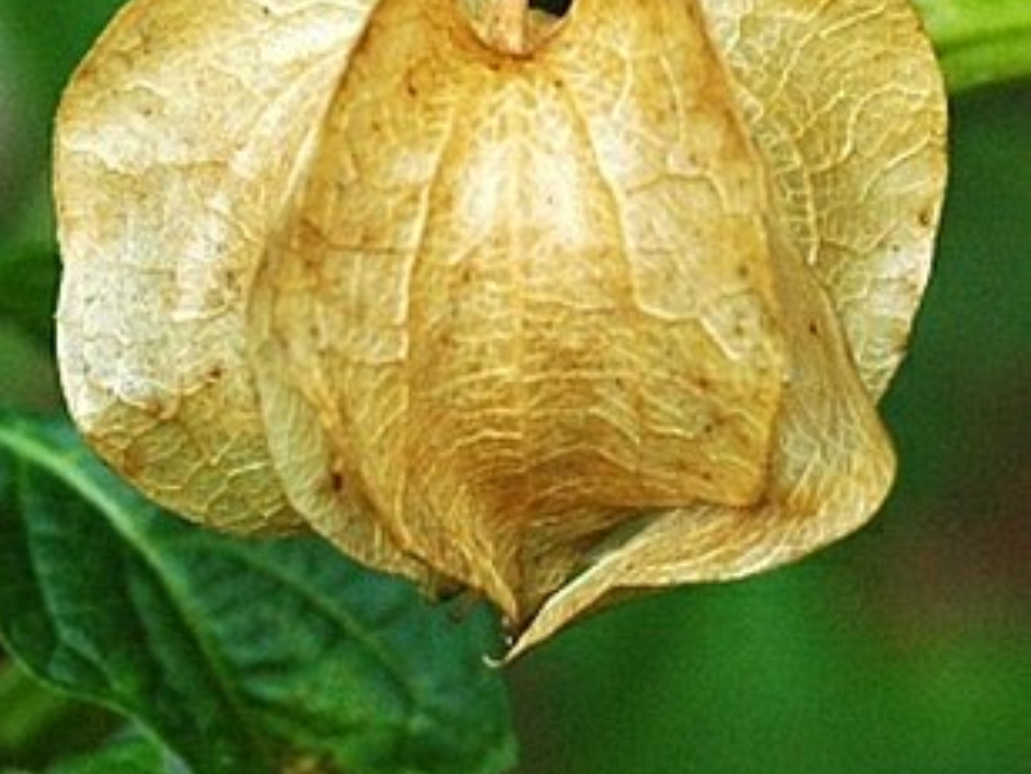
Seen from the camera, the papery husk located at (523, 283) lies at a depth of 20.4 cm.
